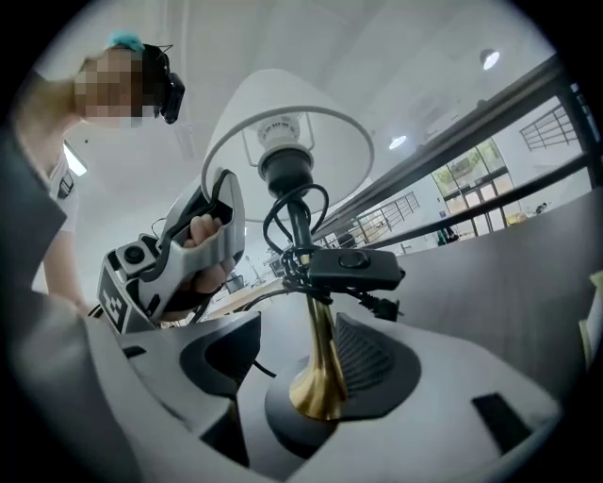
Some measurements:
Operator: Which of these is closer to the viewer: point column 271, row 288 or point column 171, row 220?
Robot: point column 171, row 220
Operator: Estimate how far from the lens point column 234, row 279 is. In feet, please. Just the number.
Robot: 10.6
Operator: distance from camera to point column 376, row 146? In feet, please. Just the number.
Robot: 11.9
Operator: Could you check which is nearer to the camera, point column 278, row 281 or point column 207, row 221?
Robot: point column 207, row 221
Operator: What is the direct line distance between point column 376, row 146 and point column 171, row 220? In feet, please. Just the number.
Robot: 16.9
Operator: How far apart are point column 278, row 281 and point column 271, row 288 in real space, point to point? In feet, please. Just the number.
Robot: 0.4
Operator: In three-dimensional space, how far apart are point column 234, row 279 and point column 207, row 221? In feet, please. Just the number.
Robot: 11.9
